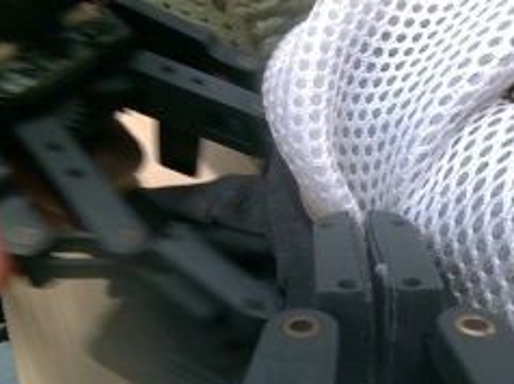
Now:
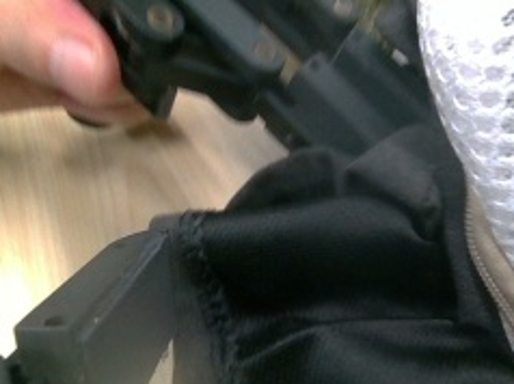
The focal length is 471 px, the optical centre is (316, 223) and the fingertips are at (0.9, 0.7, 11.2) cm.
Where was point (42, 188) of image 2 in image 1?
[71, 324]
